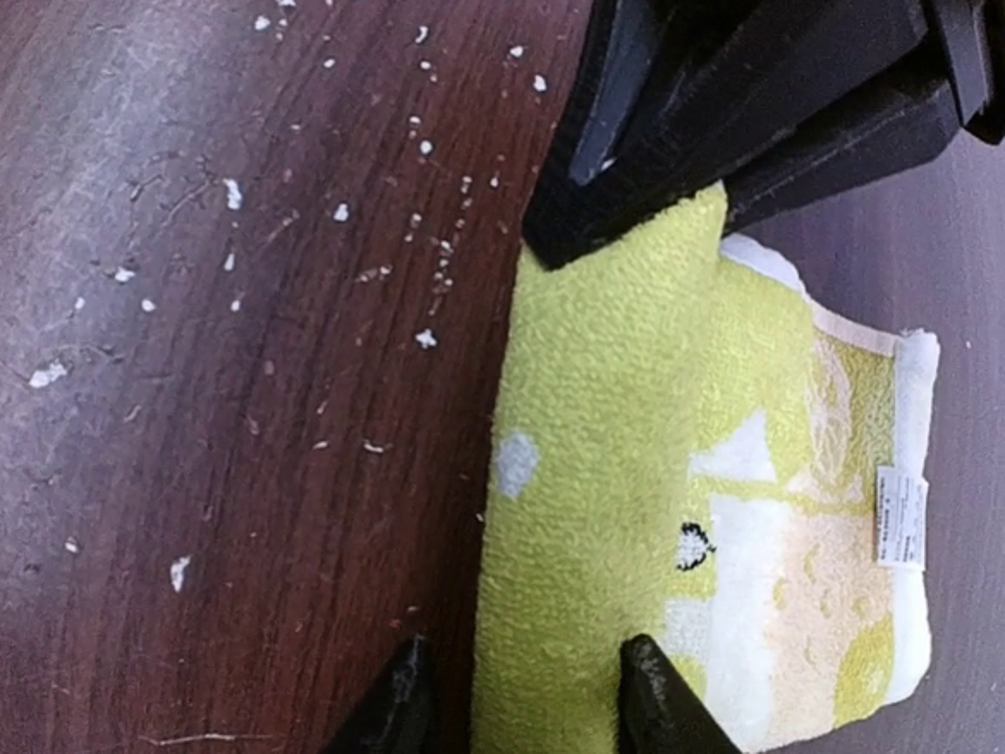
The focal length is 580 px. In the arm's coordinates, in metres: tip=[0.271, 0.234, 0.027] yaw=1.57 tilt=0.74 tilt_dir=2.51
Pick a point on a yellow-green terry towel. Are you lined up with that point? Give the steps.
Yellow-green terry towel: pixel (626, 535)
Where the gripper would land, going straight down: (528, 664)
Error right in the picture ≈ 0.010 m
Error up in the picture ≈ 0.024 m
Picture right, in the arm's axes = (cos(yaw), sin(yaw)) = (cos(1.57), sin(1.57)) = (0.001, 1.000)
Picture up, in the arm's axes = (-sin(yaw), cos(yaw)) = (-1.000, 0.001)
Move = error right · picture right + error up · picture up = 0.010 · (0.001, 1.000) + 0.024 · (-1.000, 0.001) = (-0.024, 0.010) m
New position = tip + move = (0.271, 0.234) + (-0.024, 0.010) = (0.247, 0.244) m
Length of the move = √((-0.024)² + 0.010²) = 0.026 m
Lined up (within 0.02 m)? 0.026 ≥ 0.02, so no
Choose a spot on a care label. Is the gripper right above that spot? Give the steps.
Care label: pixel (901, 493)
Where the gripper would land, going straight down: (528, 664)
Error right in the picture ≈ 0.120 m
Error up in the picture ≈ 0.019 m
Picture right, in the arm's axes = (cos(yaw), sin(yaw)) = (cos(1.57), sin(1.57)) = (0.001, 1.000)
Picture up, in the arm's axes = (-sin(yaw), cos(yaw)) = (-1.000, 0.001)
Move = error right · picture right + error up · picture up = 0.120 · (0.001, 1.000) + 0.019 · (-1.000, 0.001) = (-0.019, 0.120) m
New position = tip + move = (0.271, 0.234) + (-0.019, 0.120) = (0.252, 0.354) m
Length of the move = √((-0.019)² + 0.120²) = 0.121 m
Lined up (within 0.02 m)? 0.121 ≥ 0.02, so no
